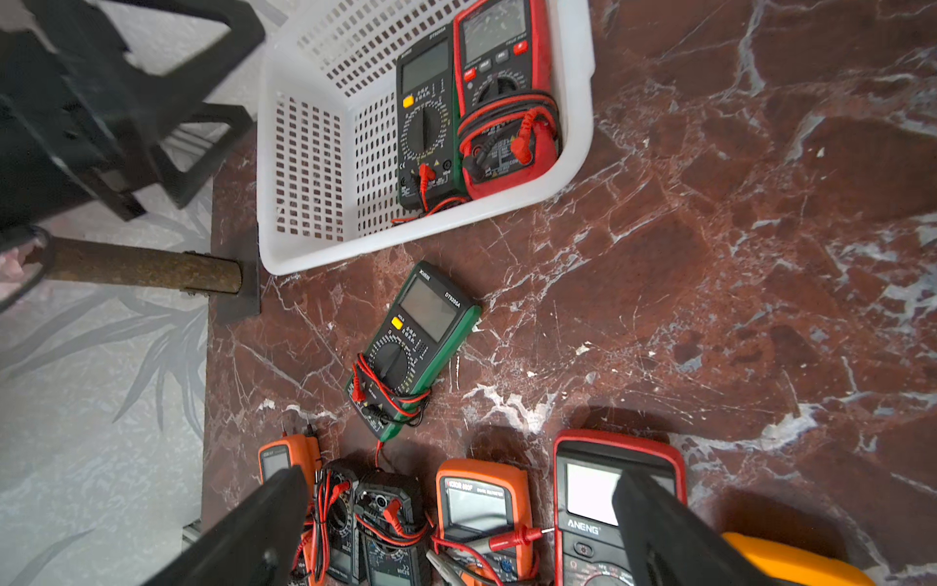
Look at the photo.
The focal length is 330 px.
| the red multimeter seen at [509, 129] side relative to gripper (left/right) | right |
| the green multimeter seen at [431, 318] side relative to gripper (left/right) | left |
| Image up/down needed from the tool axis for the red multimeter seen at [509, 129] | up |
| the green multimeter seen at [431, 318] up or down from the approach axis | down |
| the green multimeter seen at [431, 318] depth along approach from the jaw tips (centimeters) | 22.6 |
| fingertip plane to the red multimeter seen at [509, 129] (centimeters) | 21.6 |
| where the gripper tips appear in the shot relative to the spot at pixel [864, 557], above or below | above |
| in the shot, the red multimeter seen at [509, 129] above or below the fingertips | above |
